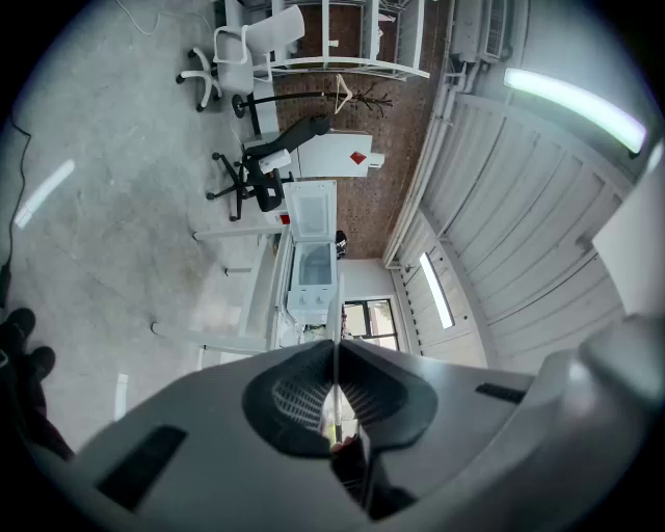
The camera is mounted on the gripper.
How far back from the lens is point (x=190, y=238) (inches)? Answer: 32.4 in
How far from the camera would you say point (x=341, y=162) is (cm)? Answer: 158.8 cm
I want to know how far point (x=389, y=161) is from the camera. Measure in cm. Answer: 208.0 cm
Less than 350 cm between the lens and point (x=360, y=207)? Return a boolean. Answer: true
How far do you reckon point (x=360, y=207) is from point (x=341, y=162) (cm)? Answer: 122.0 cm
